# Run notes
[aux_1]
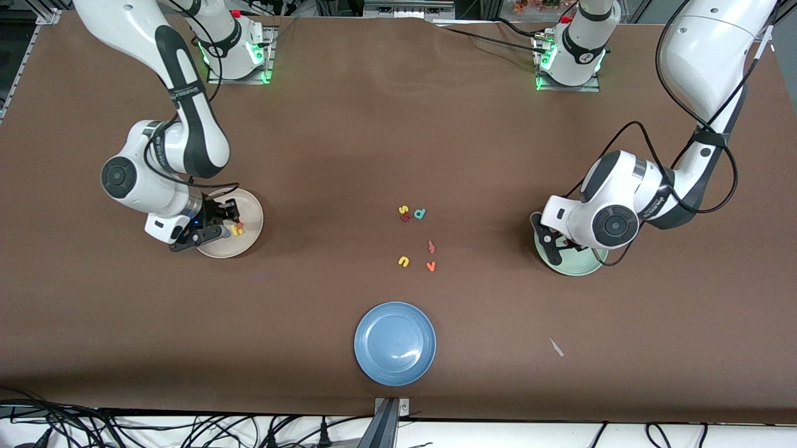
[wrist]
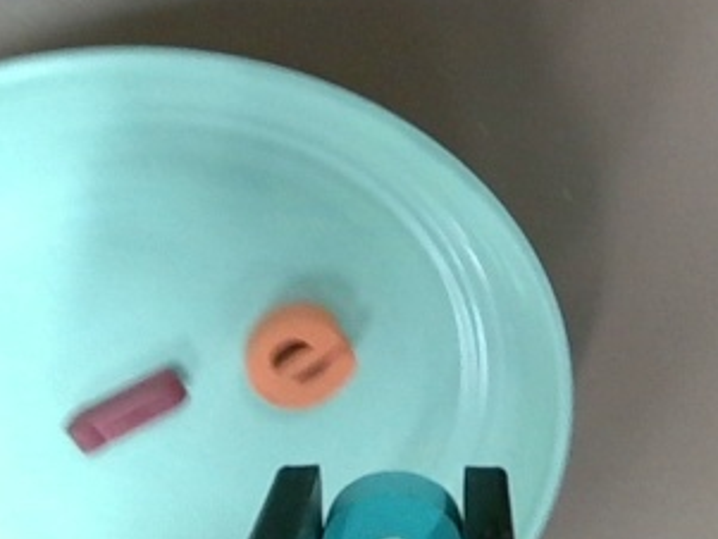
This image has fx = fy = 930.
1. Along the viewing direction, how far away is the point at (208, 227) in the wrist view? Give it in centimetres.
approx. 21.4 centimeters
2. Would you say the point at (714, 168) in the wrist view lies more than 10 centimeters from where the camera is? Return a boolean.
true
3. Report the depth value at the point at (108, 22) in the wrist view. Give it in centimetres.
approx. 19.8 centimeters
